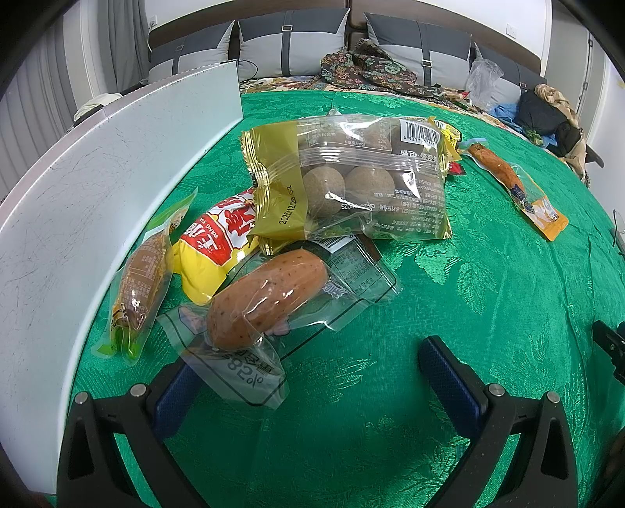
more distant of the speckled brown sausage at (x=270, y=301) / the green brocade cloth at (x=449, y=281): The green brocade cloth
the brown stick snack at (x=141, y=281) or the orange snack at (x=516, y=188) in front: The brown stick snack
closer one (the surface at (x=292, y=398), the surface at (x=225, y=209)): The surface at (x=292, y=398)
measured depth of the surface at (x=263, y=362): 0.093 metres
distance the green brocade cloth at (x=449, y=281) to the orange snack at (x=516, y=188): 0.185 metres
